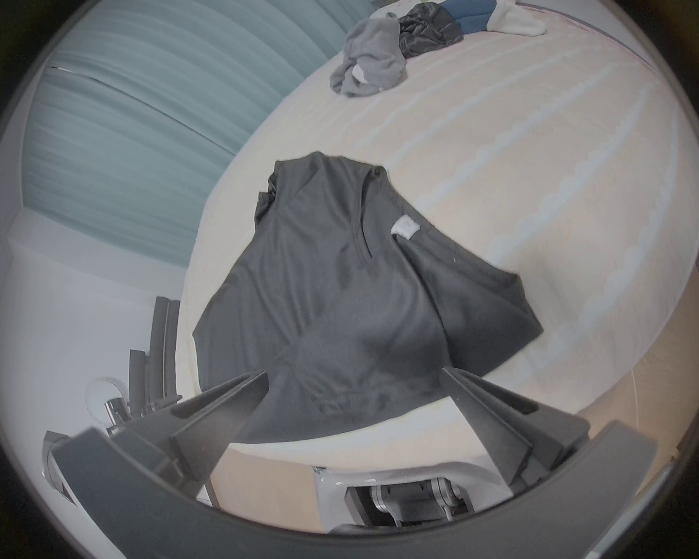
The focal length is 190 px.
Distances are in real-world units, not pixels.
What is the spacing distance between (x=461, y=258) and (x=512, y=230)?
49mm

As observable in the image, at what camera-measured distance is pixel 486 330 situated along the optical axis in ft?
0.346

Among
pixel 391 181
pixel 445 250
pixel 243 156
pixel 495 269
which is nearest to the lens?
pixel 495 269

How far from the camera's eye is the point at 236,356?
0.287 m

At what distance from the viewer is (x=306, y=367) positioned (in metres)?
0.170

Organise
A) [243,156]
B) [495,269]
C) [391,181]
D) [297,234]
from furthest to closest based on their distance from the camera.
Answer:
[243,156] > [297,234] > [391,181] > [495,269]

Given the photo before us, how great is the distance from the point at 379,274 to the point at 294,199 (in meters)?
0.213

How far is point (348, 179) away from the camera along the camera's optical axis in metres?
0.219

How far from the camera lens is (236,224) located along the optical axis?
477 mm

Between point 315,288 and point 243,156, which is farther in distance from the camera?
point 243,156

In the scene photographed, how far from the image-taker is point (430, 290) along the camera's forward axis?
139 millimetres

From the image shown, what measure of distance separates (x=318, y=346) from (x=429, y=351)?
3.84 inches

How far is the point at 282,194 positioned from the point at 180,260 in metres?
2.321

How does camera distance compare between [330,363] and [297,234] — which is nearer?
[330,363]

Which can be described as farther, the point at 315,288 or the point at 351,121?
the point at 351,121

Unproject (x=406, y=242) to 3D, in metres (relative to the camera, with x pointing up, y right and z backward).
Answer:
(0.032, 0.049, -0.157)

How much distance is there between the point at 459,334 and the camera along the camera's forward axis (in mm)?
116

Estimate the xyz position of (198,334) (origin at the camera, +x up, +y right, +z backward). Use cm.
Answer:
(-15.6, -42.9, -43.8)

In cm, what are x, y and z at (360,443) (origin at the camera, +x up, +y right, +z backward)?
(-15.1, 1.0, -14.0)

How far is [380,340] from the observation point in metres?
0.142

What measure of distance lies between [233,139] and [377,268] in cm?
164.0

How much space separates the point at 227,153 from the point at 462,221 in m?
1.713

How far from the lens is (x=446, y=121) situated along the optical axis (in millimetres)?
167
